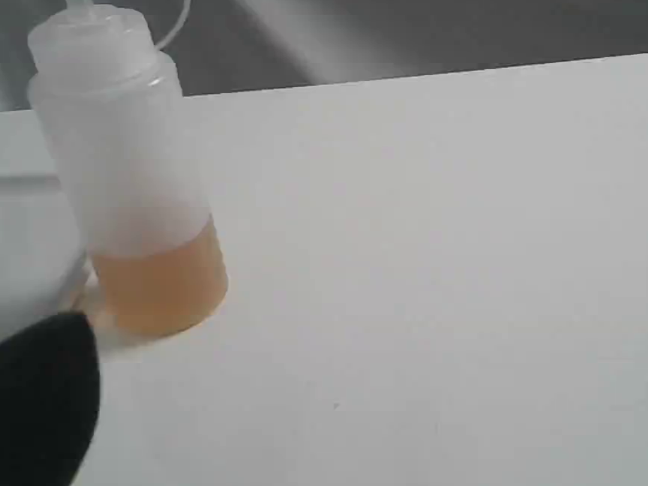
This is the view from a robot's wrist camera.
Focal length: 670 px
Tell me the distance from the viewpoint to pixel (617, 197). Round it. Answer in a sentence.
The distance between the lens and pixel (617, 197) is 47 cm.

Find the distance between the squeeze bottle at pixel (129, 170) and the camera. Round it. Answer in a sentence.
From the lens, the squeeze bottle at pixel (129, 170) is about 34 cm away.

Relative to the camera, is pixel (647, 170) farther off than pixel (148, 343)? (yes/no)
Yes

